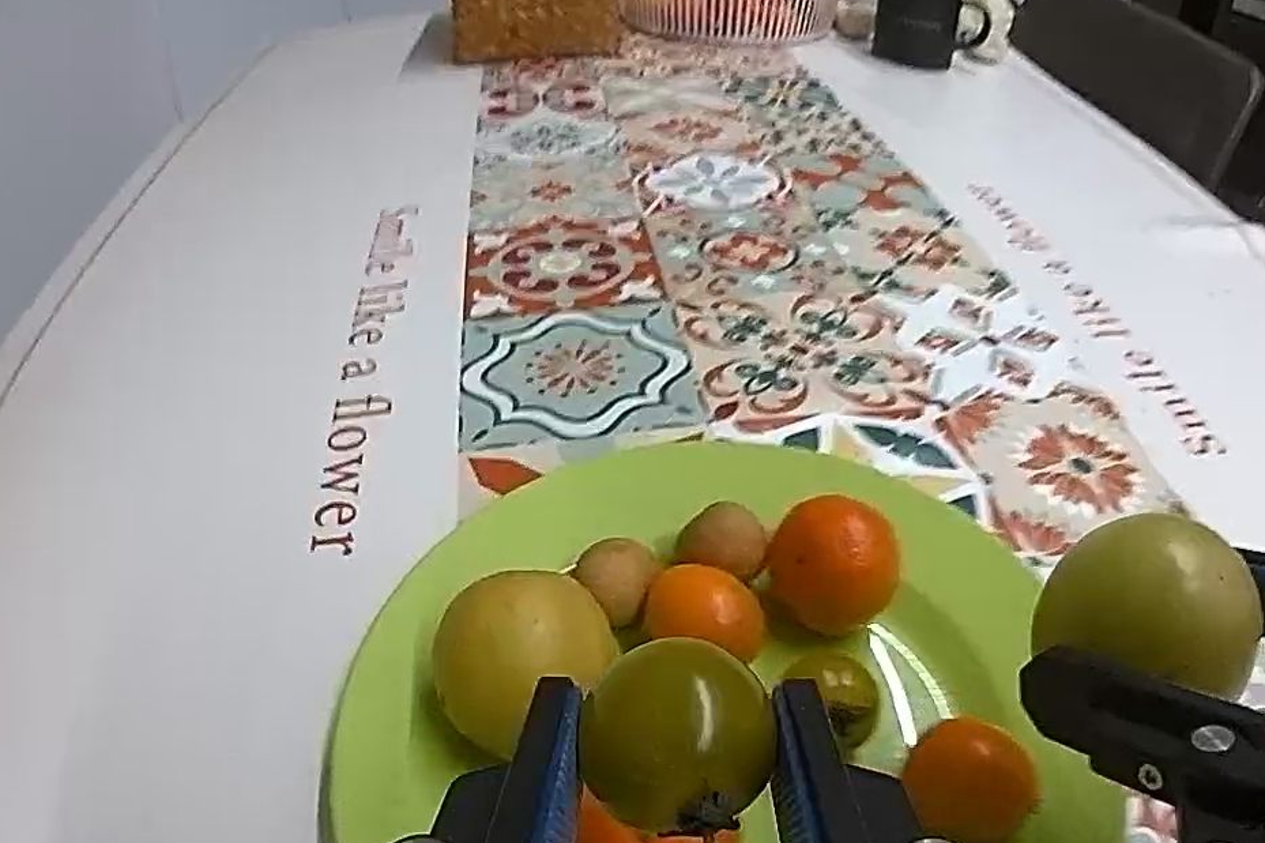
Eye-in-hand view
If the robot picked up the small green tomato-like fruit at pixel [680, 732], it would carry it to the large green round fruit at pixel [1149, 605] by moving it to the right in the frame.
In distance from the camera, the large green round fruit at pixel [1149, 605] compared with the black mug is closer.
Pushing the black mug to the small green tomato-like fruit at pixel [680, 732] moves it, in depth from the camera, closer
